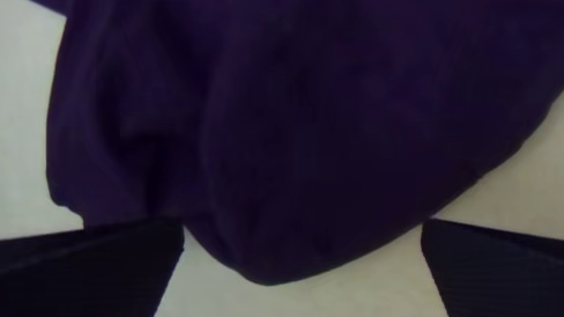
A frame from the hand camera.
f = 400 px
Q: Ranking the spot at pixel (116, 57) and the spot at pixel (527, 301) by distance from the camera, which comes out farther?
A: The spot at pixel (116, 57).
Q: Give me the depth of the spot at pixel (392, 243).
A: 173mm.
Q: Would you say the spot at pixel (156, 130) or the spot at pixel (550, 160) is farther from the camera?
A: The spot at pixel (156, 130).
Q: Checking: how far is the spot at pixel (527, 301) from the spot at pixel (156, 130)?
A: 157mm.
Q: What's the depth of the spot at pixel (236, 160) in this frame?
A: 159mm.
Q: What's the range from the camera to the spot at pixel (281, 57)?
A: 153mm.
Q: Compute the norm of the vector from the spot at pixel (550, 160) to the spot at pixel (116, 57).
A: 201mm.
